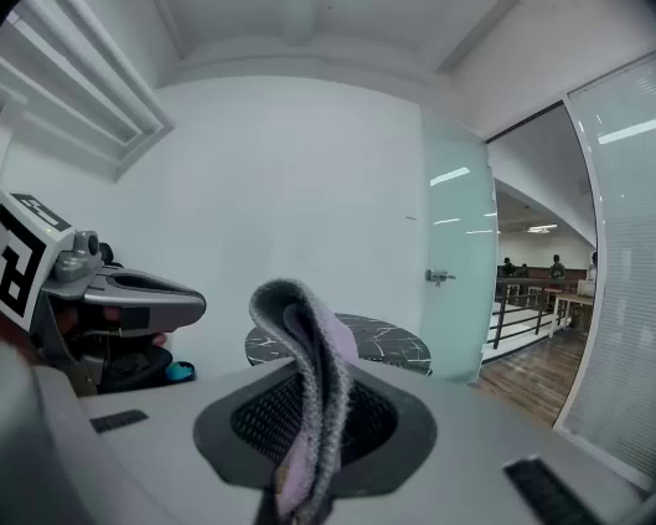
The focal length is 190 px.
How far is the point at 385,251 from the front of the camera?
1.270 meters

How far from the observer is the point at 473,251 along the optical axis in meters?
1.386

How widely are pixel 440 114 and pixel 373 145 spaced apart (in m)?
0.907

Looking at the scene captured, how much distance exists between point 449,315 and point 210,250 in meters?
1.808

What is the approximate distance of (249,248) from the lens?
43.69 inches

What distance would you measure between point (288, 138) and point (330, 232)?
2.366ft

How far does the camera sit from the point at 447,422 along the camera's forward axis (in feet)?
0.140

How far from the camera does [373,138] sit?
1247 mm

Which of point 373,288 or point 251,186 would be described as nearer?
point 251,186

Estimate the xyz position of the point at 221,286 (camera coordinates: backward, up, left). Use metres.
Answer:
(-1.077, -0.149, 0.675)

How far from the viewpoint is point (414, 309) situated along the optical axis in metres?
1.317

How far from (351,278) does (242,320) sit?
76.5 centimetres

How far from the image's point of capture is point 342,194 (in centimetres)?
121.1

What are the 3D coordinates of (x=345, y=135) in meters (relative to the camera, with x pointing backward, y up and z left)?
(-1.207, 0.913, -0.133)

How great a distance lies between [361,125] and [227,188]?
1066 mm

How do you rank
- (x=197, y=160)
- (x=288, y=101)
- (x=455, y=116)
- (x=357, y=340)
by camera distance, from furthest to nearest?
(x=455, y=116) > (x=288, y=101) > (x=197, y=160) > (x=357, y=340)

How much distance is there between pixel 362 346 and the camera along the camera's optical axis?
72.9 centimetres

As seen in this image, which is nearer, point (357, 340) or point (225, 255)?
point (357, 340)

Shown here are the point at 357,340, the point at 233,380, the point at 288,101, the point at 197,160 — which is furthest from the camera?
the point at 288,101

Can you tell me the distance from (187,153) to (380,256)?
5.040 feet

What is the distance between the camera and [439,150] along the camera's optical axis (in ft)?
4.404

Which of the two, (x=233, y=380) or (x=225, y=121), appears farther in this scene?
(x=225, y=121)

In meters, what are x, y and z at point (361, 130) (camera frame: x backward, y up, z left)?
(-1.228, 0.979, -0.257)
